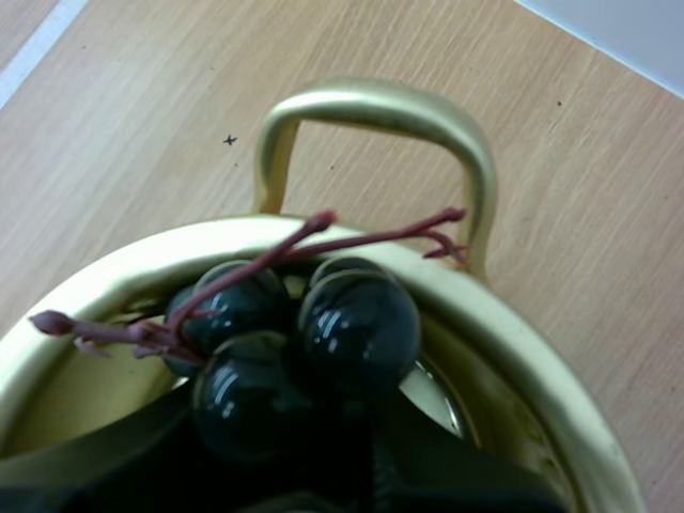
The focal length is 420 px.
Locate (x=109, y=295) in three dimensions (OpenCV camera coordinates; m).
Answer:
(-0.054, 0.008, 0.095)

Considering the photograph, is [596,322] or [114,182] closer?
[596,322]

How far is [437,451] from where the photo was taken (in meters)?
0.06

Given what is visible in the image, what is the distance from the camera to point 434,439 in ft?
0.23

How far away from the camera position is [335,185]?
16.9 cm

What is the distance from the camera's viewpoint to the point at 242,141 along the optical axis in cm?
17.6

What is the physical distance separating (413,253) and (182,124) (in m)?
0.14

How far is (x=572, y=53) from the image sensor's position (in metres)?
0.17

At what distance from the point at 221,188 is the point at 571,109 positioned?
0.14 meters

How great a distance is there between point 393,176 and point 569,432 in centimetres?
11.2

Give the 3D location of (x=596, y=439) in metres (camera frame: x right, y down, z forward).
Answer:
(0.049, 0.035, 0.080)

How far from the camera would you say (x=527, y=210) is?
160 mm

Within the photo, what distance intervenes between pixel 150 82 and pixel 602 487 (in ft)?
0.70

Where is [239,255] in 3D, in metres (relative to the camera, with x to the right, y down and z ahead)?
(-0.024, -0.001, 0.093)

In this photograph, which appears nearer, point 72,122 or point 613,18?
point 613,18

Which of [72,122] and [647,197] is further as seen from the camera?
[72,122]

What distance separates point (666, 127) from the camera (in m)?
0.16

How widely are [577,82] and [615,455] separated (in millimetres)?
144

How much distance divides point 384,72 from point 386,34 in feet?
0.06

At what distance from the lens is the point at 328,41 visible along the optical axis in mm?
178

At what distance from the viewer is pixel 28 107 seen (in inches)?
7.48
